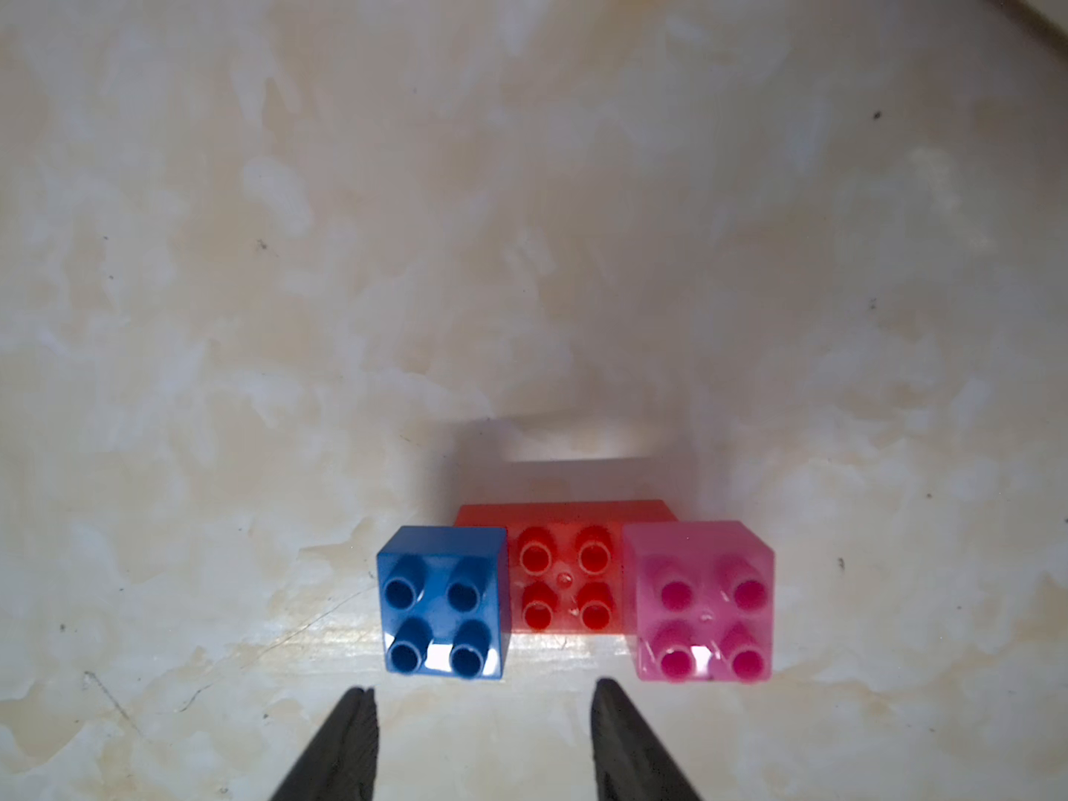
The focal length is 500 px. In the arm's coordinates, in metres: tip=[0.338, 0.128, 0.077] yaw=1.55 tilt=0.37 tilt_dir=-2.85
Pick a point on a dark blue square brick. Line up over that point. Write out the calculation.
Dark blue square brick: pixel (442, 568)
Going straight down, the gripper lands at: (501, 631)
Offset right in the image ≈ -0.015 m
Offset up in the image ≈ 0.016 m
Image right, in the arm's axes = (cos(yaw), sin(yaw)) = (cos(1.55), sin(1.55)) = (0.021, 1.000)
Image up, in the arm's axes = (-sin(yaw), cos(yaw)) = (-1.000, 0.021)
Move = offset right * image right + offset up * image up = -0.015 * (0.021, 1.000) + 0.016 * (-1.000, 0.021) = (-0.016, -0.015) m
Target = tip + move = (0.338, 0.128) + (-0.016, -0.015) = (0.322, 0.113) m
Distance to move = sqrt((-0.016)^2 + (-0.015)^2) = 0.022 m
Already lined up (within 0.02 m)? 0.022 >= 0.02, so no
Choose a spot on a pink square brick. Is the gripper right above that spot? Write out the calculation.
Pink square brick: pixel (700, 568)
Going straight down, the gripper lands at: (501, 631)
Offset right in the image ≈ 0.048 m
Offset up in the image ≈ 0.018 m
Image right, in the arm's axes = (cos(yaw), sin(yaw)) = (cos(1.55), sin(1.55)) = (0.021, 1.000)
Image up, in the arm's axes = (-sin(yaw), cos(yaw)) = (-1.000, 0.021)
Move = offset right * image right + offset up * image up = 0.048 * (0.021, 1.000) + 0.018 * (-1.000, 0.021) = (-0.017, 0.048) m
Target = tip + move = (0.338, 0.128) + (-0.017, 0.048) = (0.321, 0.176) m
Distance to move = sqrt((-0.017)^2 + 0.048^2) = 0.051 m
Lined up (within 0.02 m)? 0.051 >= 0.02, so no
